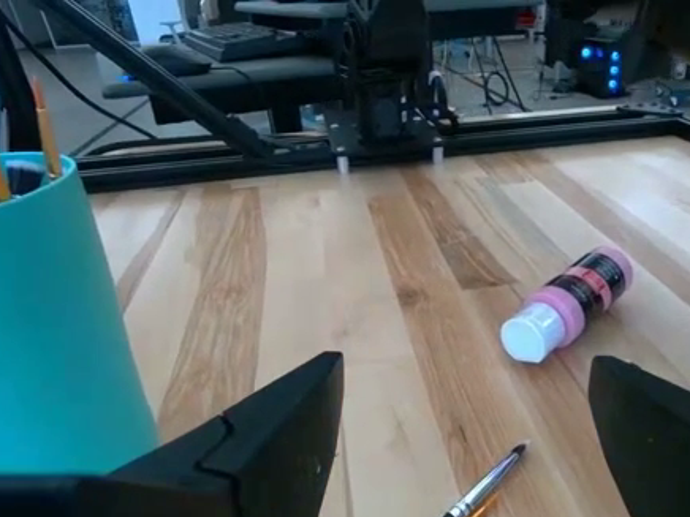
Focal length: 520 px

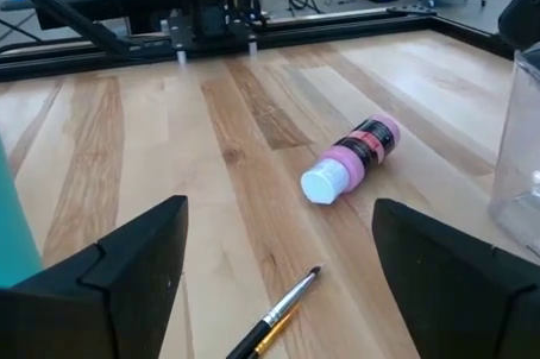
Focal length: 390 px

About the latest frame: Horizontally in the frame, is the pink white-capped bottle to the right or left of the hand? right
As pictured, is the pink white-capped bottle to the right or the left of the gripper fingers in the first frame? right
